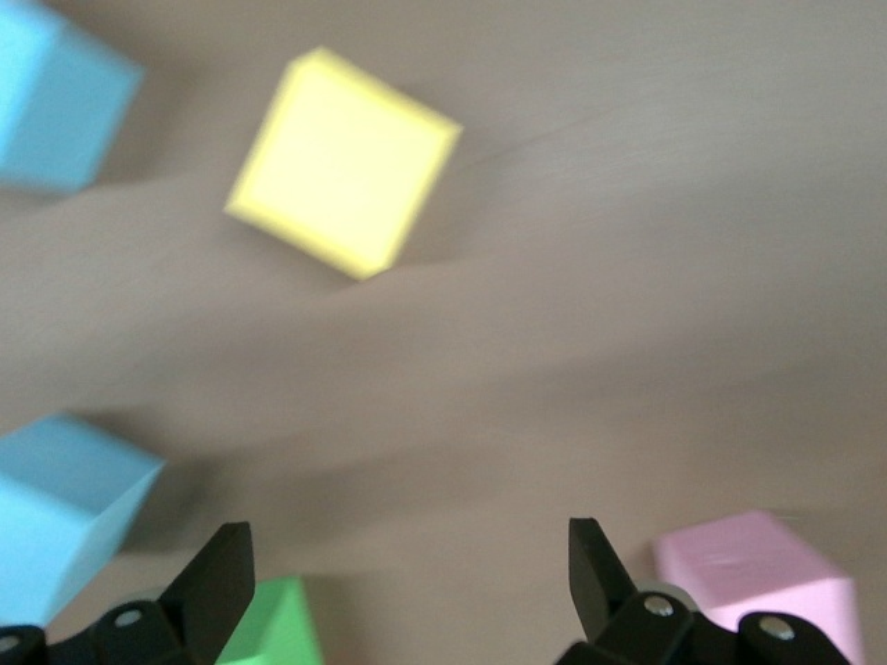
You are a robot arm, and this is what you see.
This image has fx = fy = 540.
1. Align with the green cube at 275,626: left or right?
left
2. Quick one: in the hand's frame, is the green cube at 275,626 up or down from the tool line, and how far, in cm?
9.0 centimeters down
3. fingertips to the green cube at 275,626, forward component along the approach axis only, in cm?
about 8.2 centimeters
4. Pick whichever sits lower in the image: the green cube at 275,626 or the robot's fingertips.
the green cube at 275,626
